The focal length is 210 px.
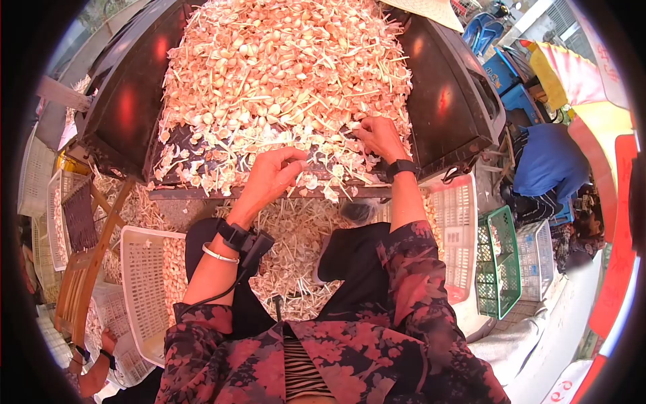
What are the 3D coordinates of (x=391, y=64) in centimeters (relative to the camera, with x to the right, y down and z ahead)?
(14.5, -34.6, 40.7)

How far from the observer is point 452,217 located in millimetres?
725

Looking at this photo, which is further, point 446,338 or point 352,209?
point 352,209

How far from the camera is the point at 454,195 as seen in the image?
71.8cm

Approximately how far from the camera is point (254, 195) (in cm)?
28.6

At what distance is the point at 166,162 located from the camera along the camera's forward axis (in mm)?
316

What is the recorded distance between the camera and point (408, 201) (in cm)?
33.8

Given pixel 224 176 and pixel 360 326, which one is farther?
pixel 224 176

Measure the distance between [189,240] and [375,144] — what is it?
380mm

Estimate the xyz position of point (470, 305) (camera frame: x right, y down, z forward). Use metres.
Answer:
(0.733, 0.528, 0.834)

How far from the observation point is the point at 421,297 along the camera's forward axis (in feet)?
0.825

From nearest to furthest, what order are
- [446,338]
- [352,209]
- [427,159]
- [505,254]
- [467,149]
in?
[446,338]
[467,149]
[427,159]
[352,209]
[505,254]

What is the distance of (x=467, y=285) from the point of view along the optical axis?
589 millimetres

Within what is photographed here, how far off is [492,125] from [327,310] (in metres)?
0.470

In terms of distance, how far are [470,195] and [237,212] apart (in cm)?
72.8

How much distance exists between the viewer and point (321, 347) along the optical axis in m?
0.220

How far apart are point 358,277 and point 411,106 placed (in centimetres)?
41.5

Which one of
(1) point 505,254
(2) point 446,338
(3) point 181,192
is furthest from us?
(1) point 505,254

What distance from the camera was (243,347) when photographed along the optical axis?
220mm

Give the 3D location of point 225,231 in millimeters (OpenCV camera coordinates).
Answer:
(-155, 37, 273)

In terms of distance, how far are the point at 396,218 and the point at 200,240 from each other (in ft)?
1.089

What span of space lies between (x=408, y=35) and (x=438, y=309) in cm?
61.2

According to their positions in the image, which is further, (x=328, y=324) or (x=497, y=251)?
(x=497, y=251)
